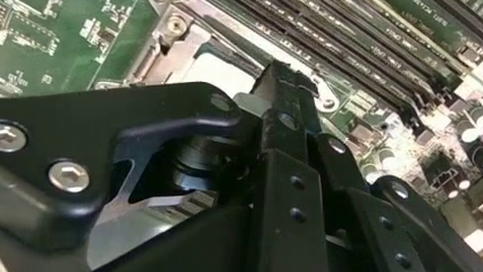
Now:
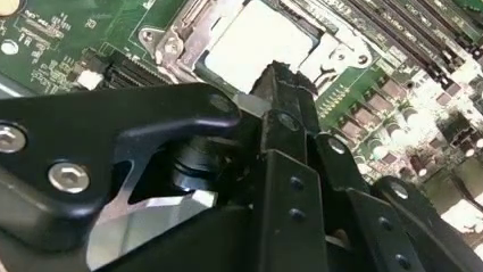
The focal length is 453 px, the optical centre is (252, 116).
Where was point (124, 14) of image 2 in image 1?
[78, 69]
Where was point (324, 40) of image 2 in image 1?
hidden
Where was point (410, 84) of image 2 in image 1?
[384, 126]
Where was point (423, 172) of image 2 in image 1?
hidden
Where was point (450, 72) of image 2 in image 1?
[424, 115]
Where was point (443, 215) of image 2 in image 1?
hidden
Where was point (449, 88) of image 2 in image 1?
[420, 135]
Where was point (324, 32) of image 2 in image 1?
hidden
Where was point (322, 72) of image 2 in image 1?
hidden
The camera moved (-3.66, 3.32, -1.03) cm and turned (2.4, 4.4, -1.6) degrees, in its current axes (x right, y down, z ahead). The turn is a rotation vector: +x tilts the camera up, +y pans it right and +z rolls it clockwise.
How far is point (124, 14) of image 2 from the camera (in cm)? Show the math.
Match in image 1: (78, 69)
Lens distortion: small
With the camera's turn undone = (78, 69) rotated by (-2.4, -4.4, 1.6) degrees = (39, 81)
Parallax in x = 39 - 124 = -85 px
Pixels from centre = 39 - 252 = -213 px
Depth = (focal length * move right - pixels from centre * move ahead) / parallax = (453 * (-3.66) - (-213) * (-1.03)) / (-85) = (-1657.98 - 219.39) / (-85) = -1877.37 / (-85) = 22.1 cm
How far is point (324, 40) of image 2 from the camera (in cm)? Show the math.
Match in image 1: hidden, so can't triangulate
Depth: about 22.1 cm
